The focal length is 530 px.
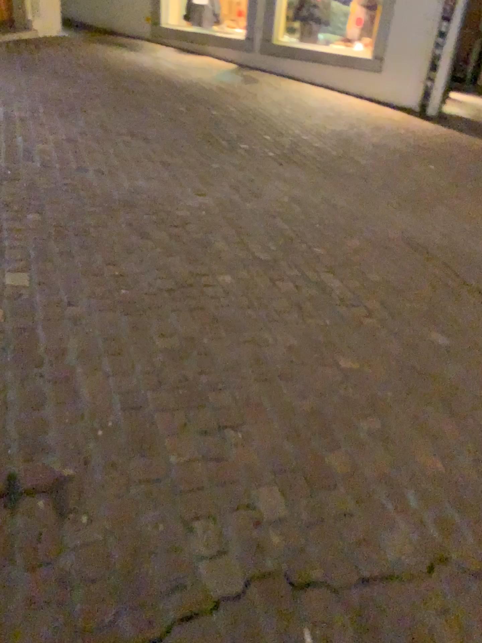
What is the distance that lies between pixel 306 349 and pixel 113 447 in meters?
0.99

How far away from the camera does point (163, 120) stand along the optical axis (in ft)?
16.4

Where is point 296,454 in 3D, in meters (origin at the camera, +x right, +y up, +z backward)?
(0.19, -0.47, -1.75)

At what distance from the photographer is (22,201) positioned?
293cm

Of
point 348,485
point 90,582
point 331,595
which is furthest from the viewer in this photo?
point 348,485

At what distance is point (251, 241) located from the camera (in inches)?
122

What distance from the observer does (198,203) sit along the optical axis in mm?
3434

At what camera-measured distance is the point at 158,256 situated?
2703 millimetres

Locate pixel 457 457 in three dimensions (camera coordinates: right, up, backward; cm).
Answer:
(78, -52, -190)

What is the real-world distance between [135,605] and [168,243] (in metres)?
1.94

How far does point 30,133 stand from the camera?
3916 millimetres

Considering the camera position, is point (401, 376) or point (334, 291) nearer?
point (401, 376)

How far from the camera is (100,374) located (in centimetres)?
187

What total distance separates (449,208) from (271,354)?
10.2 ft

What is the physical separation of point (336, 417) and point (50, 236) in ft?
5.50

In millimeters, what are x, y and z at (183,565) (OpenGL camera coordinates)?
(-144, -634, -1334)

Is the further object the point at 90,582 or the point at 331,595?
the point at 331,595

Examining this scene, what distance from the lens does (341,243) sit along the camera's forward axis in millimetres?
3371

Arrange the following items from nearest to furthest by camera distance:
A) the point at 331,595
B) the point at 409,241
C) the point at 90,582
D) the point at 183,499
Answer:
the point at 90,582, the point at 331,595, the point at 183,499, the point at 409,241

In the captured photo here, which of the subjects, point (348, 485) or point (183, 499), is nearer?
point (183, 499)

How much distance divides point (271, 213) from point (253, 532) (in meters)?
2.47

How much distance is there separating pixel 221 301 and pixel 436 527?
1.31 meters

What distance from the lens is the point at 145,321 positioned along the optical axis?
2193 millimetres
